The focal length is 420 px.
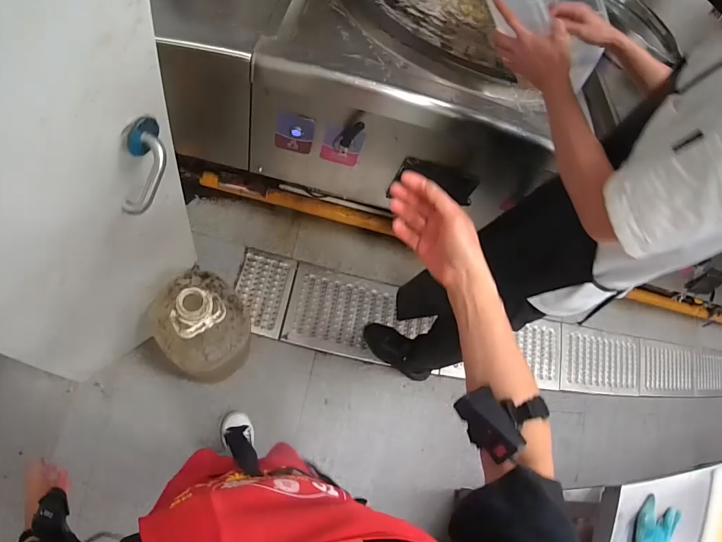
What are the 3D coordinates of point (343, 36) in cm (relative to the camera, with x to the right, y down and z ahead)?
(-2.8, -61.2, 98.8)

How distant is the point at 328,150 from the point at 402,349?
2.499 feet

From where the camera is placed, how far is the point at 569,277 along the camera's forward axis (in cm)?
83.4

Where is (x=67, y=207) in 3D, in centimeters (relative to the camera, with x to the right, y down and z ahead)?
(-44.9, -8.6, 53.0)

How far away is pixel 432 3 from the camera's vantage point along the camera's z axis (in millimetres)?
1058

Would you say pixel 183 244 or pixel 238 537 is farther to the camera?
pixel 183 244

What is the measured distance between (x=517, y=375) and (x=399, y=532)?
0.201 m

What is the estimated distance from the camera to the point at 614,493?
2.190 ft

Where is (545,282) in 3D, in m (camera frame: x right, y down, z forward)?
(0.408, 0.036, 0.867)

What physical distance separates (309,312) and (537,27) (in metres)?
1.190

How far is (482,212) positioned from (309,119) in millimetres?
556

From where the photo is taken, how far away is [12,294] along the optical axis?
55.4cm

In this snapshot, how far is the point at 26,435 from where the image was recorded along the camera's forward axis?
1138mm

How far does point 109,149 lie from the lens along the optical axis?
1.639ft

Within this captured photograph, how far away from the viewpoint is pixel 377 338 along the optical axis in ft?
4.979

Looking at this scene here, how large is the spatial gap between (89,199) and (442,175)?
0.885m

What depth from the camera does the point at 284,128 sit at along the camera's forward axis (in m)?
1.054

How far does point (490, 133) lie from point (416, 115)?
0.198m

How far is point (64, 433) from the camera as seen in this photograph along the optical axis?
1193 millimetres
